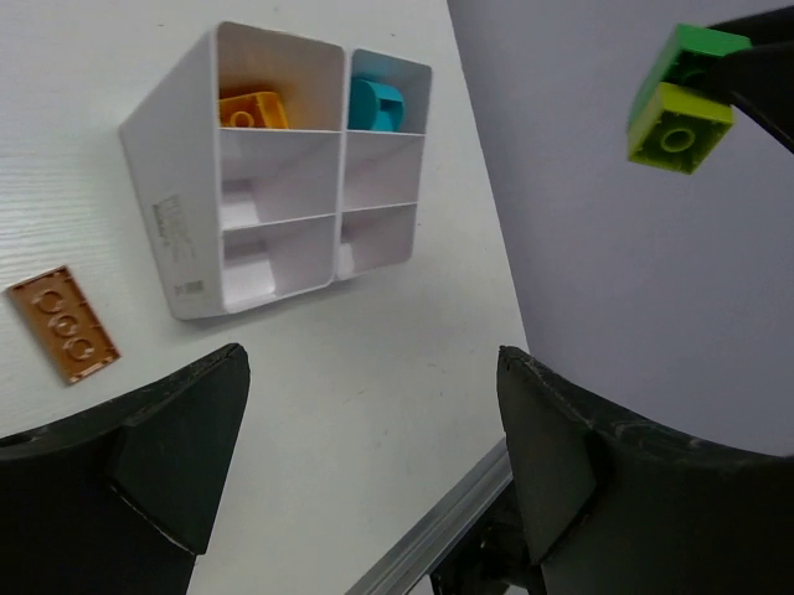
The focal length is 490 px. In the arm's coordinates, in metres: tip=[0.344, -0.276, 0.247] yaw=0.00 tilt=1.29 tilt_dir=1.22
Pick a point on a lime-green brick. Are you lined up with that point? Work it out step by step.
Lime-green brick: pixel (682, 124)
Going straight down, the gripper lands at: (93, 386)
Offset right in the picture: about 0.122 m
Offset up in the picture: about 0.111 m
Picture right, in the arm's axes = (cos(yaw), sin(yaw)) = (cos(0.00), sin(0.00)) = (1.000, 0.000)
Picture up, in the arm's axes = (-sin(yaw), cos(yaw)) = (0.000, 1.000)
Move = offset right * picture right + offset up * picture up = 0.122 * (1.000, 0.000) + 0.111 * (0.000, 1.000) = (0.122, 0.111) m
New position = tip + move = (0.344, -0.276) + (0.122, 0.111) = (0.466, -0.165) m
Length of the move = sqrt(0.122^2 + 0.111^2) = 0.165 m
Lined up (within 0.02 m)? 0.165 >= 0.02, so no
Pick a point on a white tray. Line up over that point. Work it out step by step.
White tray: pixel (313, 203)
Going straight down, the gripper lands at: (93, 386)
Offset right in the picture: about 0.102 m
Offset up in the picture: about 0.134 m
Picture right, in the arm's axes = (cos(yaw), sin(yaw)) = (cos(0.00), sin(0.00)) = (1.000, 0.000)
Picture up, in the arm's axes = (-sin(yaw), cos(yaw)) = (0.000, 1.000)
Move = offset right * picture right + offset up * picture up = 0.102 * (1.000, 0.000) + 0.134 * (0.000, 1.000) = (0.102, 0.134) m
New position = tip + move = (0.344, -0.276) + (0.102, 0.134) = (0.446, -0.142) m
Length of the move = sqrt(0.102^2 + 0.134^2) = 0.168 m
Lined up before moving (within 0.02 m)? 0.168 >= 0.02, so no
